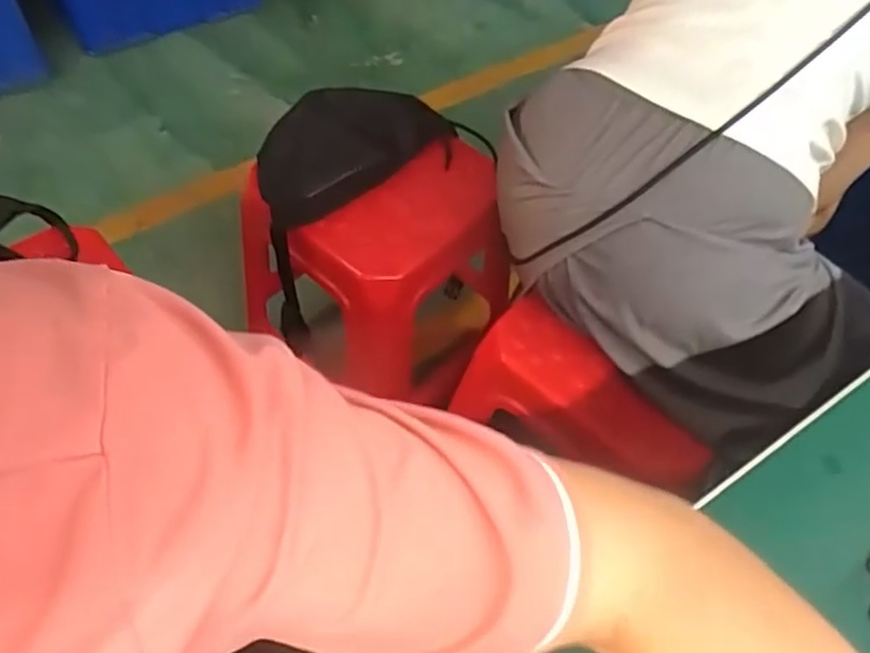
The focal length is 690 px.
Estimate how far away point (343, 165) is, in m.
0.850
